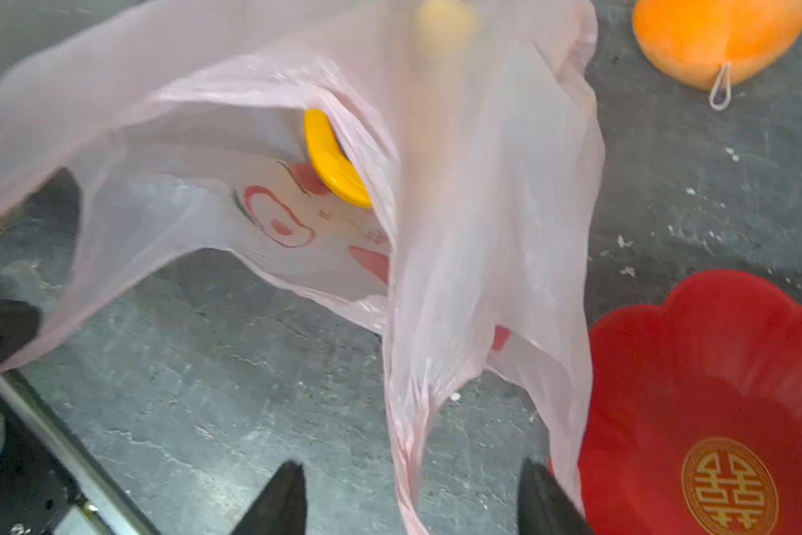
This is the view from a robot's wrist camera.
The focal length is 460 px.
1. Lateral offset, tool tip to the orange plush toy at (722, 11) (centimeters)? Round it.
Right 24 centimeters
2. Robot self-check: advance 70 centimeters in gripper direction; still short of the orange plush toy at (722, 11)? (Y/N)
N
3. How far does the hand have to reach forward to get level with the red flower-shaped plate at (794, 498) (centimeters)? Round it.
~13 centimeters
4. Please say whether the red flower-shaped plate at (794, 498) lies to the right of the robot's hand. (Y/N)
Y
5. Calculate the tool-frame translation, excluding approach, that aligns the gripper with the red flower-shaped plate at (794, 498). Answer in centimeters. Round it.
Right 26 centimeters, then down 20 centimeters
